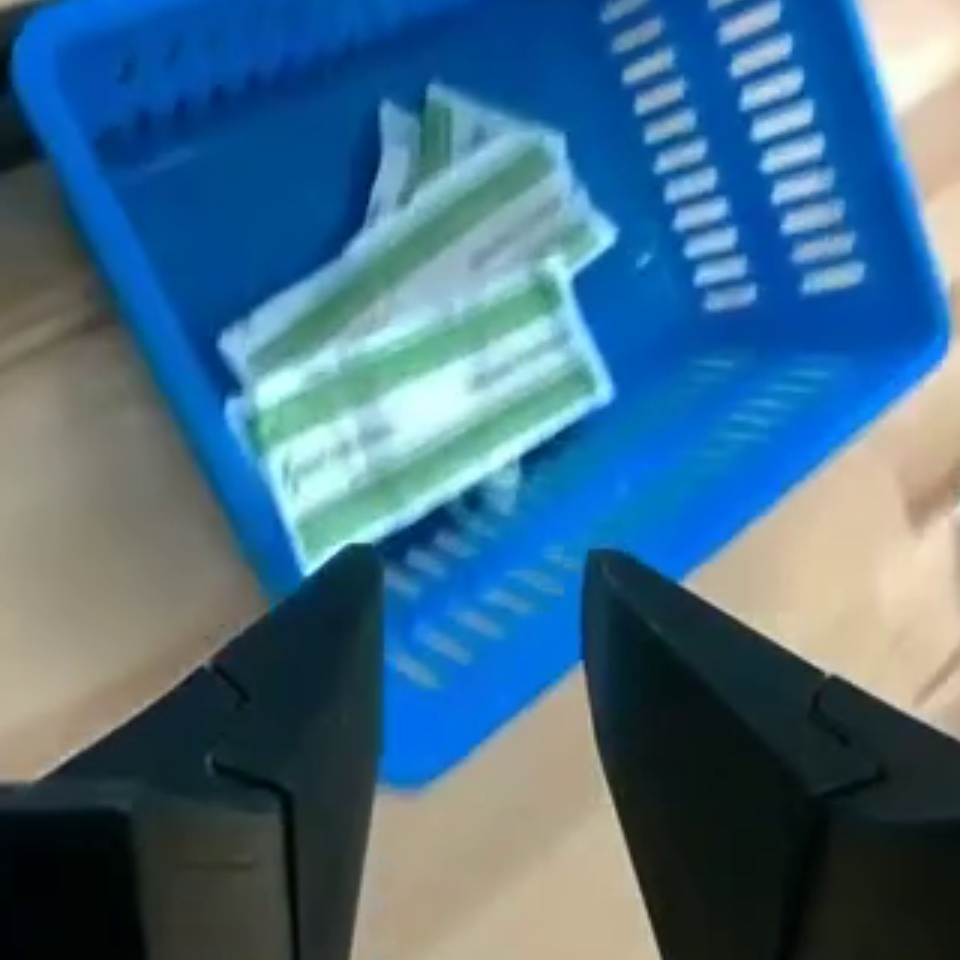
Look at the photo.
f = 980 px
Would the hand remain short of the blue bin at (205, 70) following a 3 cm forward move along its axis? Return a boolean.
true
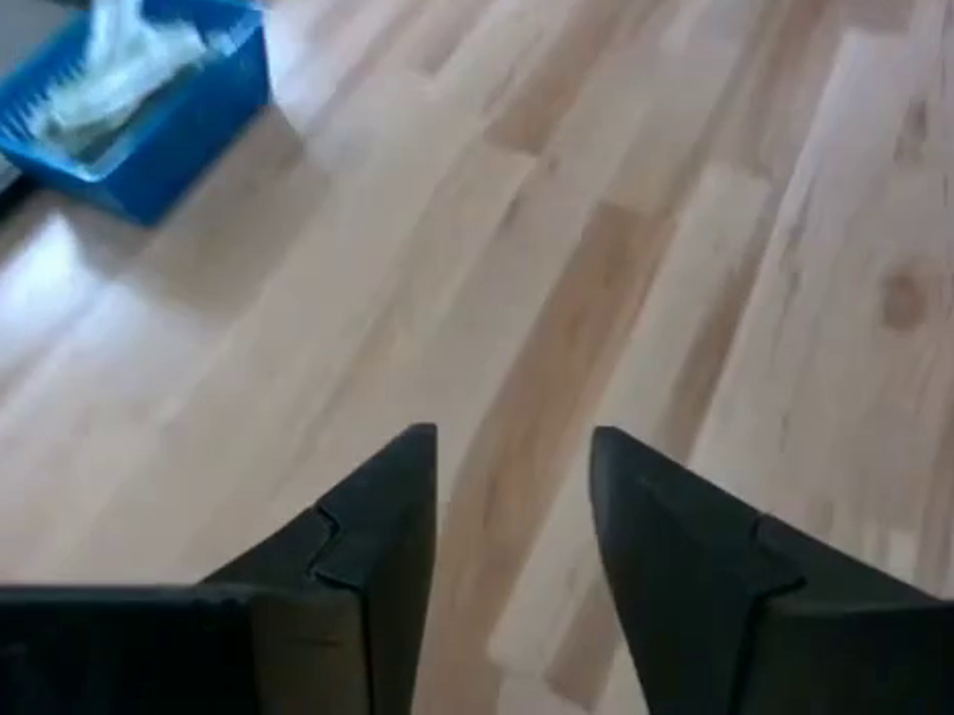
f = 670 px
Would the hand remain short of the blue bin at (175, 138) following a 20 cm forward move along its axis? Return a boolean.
true
